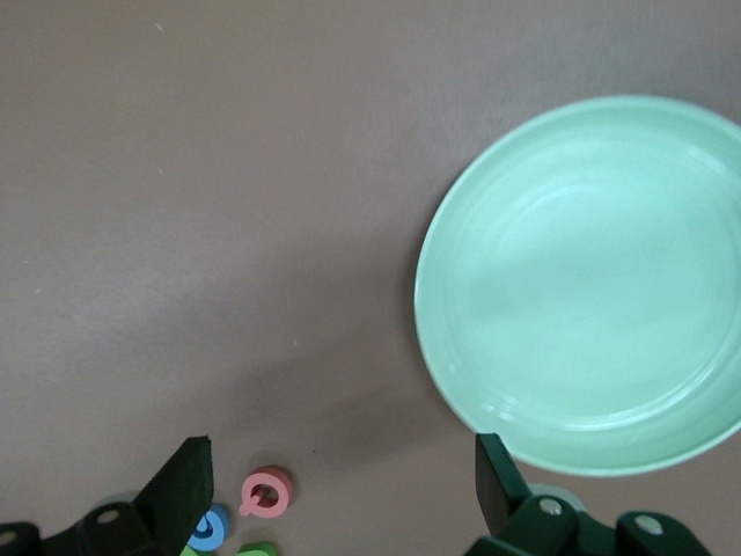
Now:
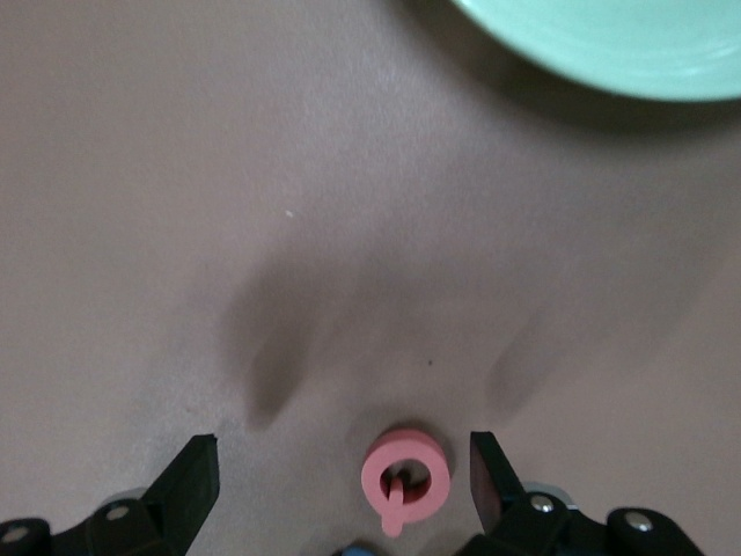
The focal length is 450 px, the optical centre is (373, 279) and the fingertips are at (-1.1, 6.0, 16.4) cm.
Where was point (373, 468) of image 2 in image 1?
[253, 479]
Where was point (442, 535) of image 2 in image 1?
[266, 529]
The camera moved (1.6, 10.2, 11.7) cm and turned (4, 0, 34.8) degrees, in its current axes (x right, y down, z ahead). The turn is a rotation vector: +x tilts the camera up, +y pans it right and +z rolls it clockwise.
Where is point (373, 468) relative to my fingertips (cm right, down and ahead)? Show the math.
Same point in image 1: (253, 479)
Lens distortion: small
With the camera's turn undone = (253, 479) rotated by (-4, 0, -34.8) degrees = (399, 551)
Shift in y = 551 - 468 = 83 px
Pixels from centre = 551 - 279 = 272 px
Depth = (focal length · move down - pixels from centre · move ahead) / shift = (450 · 10.2 - 272 · 11.7) / 83 = (4590 - 3182.4) / 83 = 1407.6 / 83 = 17.0 cm
Right of the camera = (x - centre x) · depth / focal length = (373 - 373) · 17.0 / 450 = 0.0 cm
Down from the camera = (y - centre y) · depth / focal length = (468 - 279) · 17.0 / 450 = 7.1 cm
From the fingertips = (right, down, depth) - fingertips = (0.0, 7.1, 17.0) - (-1.1, 6.0, 16.4) = (1.1, 1.1, 0.6) cm
Between the fingers? maybe
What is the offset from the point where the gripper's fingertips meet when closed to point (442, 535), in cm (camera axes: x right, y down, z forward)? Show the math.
Same point in image 1: (266, 529)
Lens distortion: small
With the camera's turn undone = (266, 529) rotated by (-4, 0, -34.8) degrees = (440, 588)
Shift in y = 588 - 535 = 53 px
Pixels from centre = 588 - 279 = 309 px
Depth = (focal length · move down - pixels from centre · move ahead) / shift = (450 · 10.2 - 309 · 11.7) / 53 = (4590 - 3615.3) / 53 = 974.7 / 53 = 18.4 cm
Right of the camera = (x - centre x) · depth / focal length = (442 - 373) · 18.4 / 450 = 2.8 cm
Down from the camera = (y - centre y) · depth / focal length = (535 - 279) · 18.4 / 450 = 10.5 cm
From the fingertips = (right, down, depth) - fingertips = (2.8, 10.5, 18.4) - (-1.1, 6.0, 16.4) = (3.9, 4.5, 2.0) cm
Between the fingers? no
